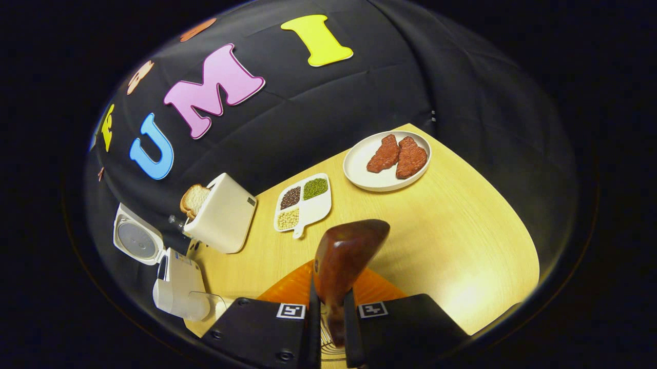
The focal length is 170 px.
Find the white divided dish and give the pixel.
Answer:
(304, 204)

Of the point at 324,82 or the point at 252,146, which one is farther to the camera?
the point at 252,146

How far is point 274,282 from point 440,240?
29.6cm

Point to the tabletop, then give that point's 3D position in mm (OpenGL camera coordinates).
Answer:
(462,225), at (190, -59, -172)

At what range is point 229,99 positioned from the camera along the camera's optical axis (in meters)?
0.388

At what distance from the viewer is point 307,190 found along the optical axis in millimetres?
392

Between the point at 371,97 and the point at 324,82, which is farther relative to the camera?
the point at 371,97

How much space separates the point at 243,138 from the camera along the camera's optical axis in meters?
0.492

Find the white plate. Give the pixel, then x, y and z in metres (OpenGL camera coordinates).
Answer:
(359, 166), at (0.068, 0.057, -0.363)

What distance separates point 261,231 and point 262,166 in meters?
0.299

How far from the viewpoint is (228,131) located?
1.509ft

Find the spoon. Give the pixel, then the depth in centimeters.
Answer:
[345,256], 6.9 centimeters

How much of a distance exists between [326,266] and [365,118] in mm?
572

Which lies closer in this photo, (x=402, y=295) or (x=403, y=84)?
(x=402, y=295)

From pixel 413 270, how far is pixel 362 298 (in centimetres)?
13.9

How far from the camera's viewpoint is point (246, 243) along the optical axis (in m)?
0.381

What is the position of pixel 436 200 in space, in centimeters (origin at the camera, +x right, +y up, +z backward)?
(17.1, -2.1, -22.4)

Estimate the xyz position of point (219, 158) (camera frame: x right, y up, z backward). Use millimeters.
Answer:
(-414, 131, -514)

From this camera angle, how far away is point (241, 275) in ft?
0.995

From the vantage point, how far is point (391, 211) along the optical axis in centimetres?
25.5

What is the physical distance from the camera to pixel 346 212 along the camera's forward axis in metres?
0.302
